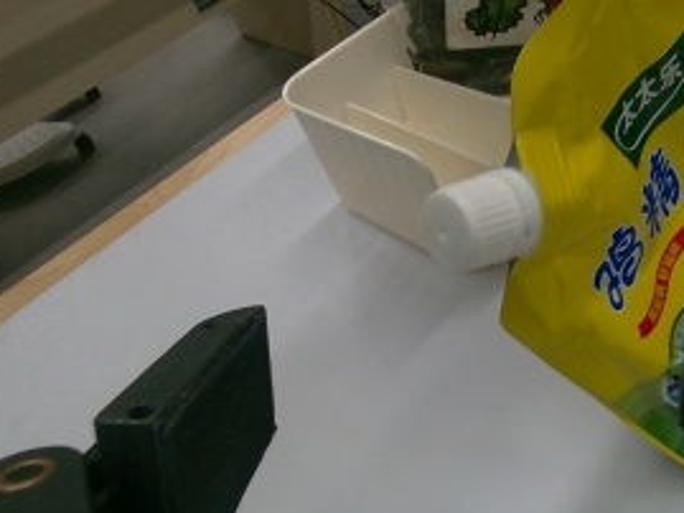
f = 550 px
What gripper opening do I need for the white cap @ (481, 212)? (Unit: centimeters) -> about 2.6 centimeters
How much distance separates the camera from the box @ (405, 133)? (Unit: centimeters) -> about 32.3 centimeters
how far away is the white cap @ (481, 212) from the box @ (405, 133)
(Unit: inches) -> about 8.7 inches
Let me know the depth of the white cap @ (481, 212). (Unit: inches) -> about 4.7 inches
